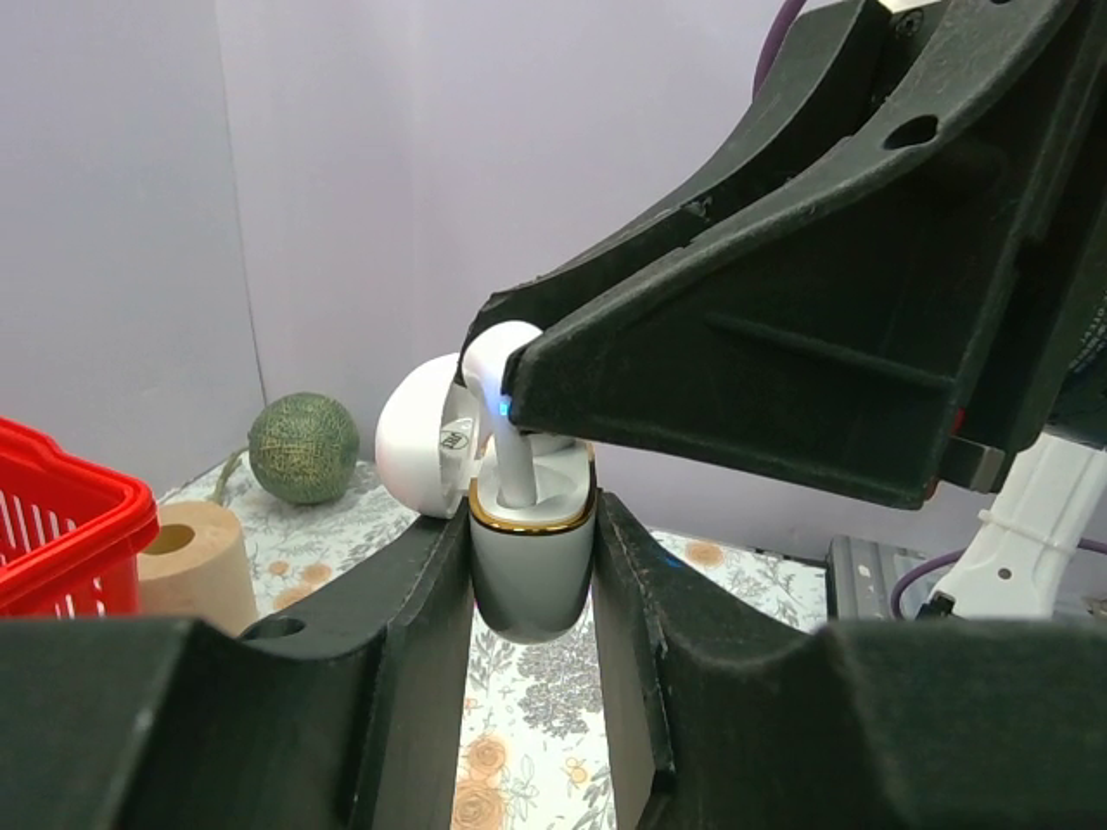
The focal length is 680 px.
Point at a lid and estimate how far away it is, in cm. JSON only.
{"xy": [428, 427], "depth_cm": 11.1}
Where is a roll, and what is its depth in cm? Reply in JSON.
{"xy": [194, 571], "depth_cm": 49.7}
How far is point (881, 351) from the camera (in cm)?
12.9
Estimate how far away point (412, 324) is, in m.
0.80
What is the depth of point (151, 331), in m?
0.74
